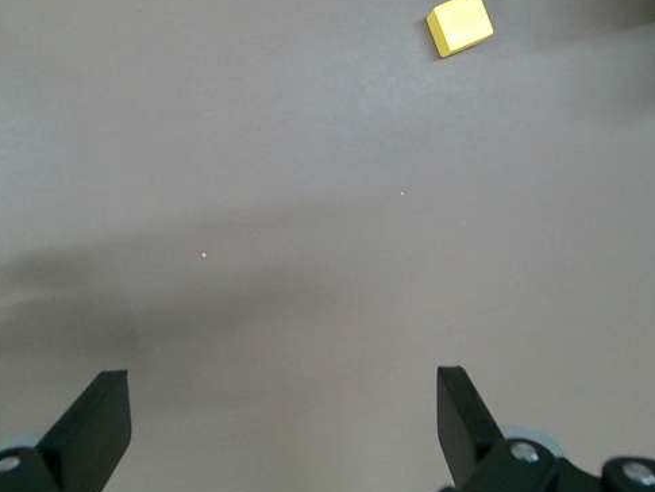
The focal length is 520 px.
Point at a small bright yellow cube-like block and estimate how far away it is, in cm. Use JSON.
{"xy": [459, 23], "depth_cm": 54.8}
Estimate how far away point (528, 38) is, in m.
0.592
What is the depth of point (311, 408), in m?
0.644
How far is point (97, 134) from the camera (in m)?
0.615
